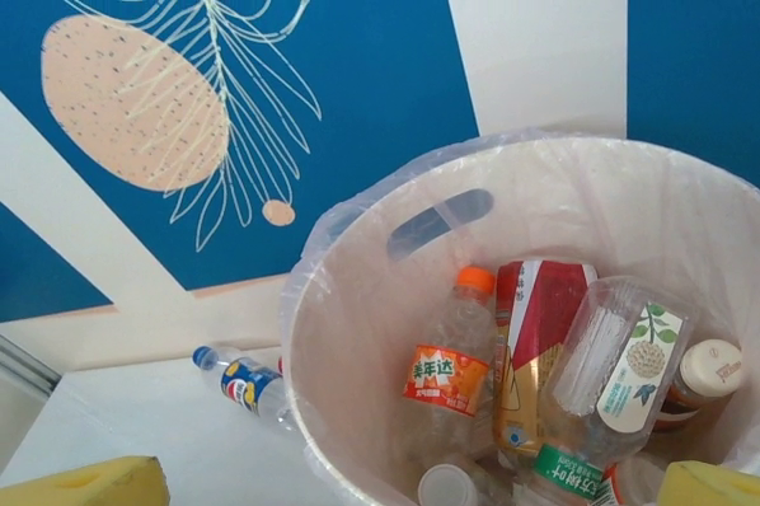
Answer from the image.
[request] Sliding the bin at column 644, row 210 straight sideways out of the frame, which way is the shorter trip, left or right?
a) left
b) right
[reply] b
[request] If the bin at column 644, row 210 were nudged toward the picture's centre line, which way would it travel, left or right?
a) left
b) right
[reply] a
